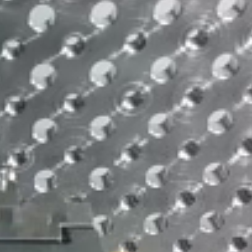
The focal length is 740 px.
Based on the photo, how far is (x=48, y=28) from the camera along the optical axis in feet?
0.804

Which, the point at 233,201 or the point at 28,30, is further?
the point at 233,201

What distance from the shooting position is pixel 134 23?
0.249 m

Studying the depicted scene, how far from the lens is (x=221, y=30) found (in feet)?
0.837

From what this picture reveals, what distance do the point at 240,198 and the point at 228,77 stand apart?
48 millimetres

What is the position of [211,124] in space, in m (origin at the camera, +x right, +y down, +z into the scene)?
(0.029, 0.000, 0.268)

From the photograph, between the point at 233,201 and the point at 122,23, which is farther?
the point at 233,201

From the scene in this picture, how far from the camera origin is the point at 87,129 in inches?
10.32

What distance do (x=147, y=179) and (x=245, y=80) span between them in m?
0.048

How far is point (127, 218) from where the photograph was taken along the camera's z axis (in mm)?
279

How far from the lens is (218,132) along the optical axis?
27.0 centimetres

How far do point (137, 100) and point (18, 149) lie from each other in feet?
0.145

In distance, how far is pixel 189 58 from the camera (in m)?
0.257

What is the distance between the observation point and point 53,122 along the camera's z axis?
259 mm

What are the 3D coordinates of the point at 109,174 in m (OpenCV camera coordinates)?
(-0.006, 0.017, 0.271)

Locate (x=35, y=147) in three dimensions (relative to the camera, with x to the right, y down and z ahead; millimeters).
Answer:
(-31, 7, 262)

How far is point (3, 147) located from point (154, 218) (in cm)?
6.4

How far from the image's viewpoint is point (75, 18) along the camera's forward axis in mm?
245

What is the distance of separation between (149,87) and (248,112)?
0.035 meters

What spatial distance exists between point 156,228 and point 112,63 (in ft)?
0.227
